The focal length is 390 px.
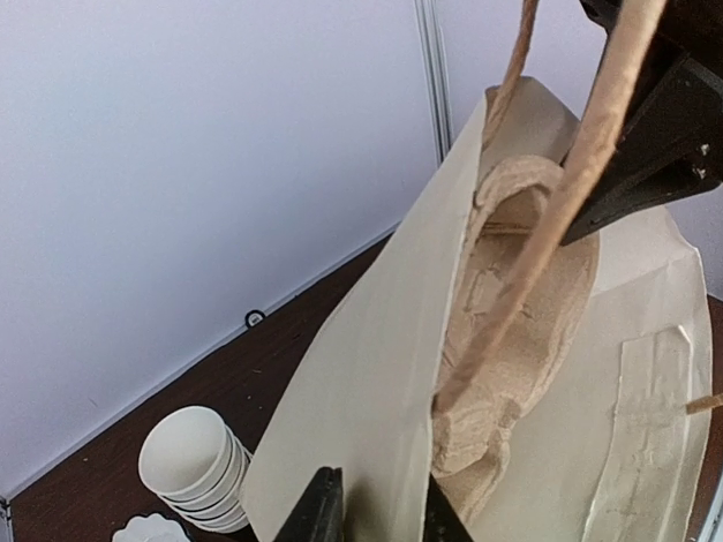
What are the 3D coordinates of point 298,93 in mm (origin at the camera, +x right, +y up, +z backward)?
(-107, 298, -603)

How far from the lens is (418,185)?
0.867 metres

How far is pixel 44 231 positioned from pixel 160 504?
0.398 m

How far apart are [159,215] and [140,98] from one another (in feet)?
0.572

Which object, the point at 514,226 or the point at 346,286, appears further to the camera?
the point at 346,286

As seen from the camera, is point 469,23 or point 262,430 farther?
point 469,23

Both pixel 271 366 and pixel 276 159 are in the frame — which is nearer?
pixel 271 366

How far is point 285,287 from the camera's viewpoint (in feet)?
2.359

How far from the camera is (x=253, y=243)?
645 mm

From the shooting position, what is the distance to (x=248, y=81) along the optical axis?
1.772 feet

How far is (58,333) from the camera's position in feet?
1.496

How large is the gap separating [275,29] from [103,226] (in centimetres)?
40.0

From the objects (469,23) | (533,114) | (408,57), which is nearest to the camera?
(533,114)

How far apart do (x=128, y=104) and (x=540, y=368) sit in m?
0.560

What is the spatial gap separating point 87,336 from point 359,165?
57.3 cm

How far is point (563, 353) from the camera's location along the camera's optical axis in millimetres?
156

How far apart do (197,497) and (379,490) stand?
0.232 meters

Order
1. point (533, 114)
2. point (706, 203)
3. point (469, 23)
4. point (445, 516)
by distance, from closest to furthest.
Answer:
point (445, 516)
point (533, 114)
point (706, 203)
point (469, 23)

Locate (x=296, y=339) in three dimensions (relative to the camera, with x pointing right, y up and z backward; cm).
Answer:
(-10.3, -10.9, -60.6)

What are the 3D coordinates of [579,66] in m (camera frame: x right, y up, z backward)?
(0.375, 0.360, -0.538)

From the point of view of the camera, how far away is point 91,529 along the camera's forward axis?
14.28 inches

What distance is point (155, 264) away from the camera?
0.539 metres

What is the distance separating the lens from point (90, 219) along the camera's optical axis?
0.452m
